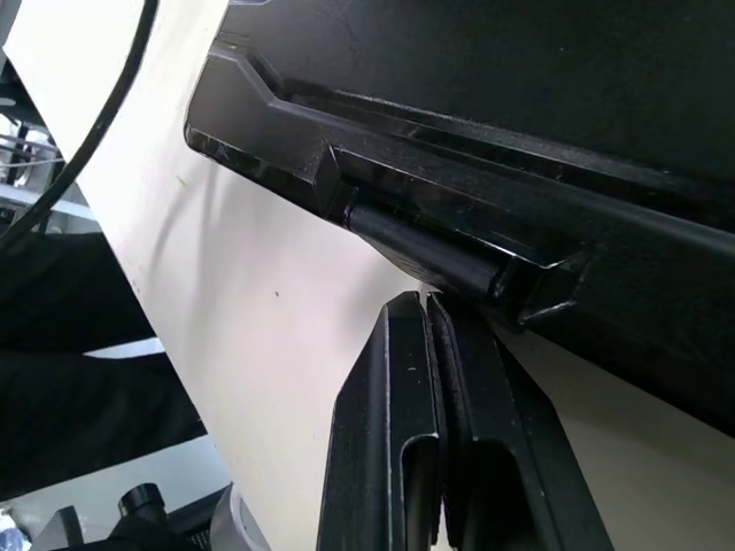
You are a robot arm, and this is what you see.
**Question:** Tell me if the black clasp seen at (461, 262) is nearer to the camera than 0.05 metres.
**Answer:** no

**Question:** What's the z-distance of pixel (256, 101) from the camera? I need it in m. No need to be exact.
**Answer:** 0.09 metres from the camera.

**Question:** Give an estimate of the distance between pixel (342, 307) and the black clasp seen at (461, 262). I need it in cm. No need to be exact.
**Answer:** It comes to 6 centimetres.

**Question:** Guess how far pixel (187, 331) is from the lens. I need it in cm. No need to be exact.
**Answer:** Close to 16 centimetres.

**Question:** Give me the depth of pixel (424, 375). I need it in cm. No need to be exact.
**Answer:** It's about 7 centimetres away.

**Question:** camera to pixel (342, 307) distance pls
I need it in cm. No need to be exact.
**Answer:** The camera is 12 centimetres from pixel (342, 307).

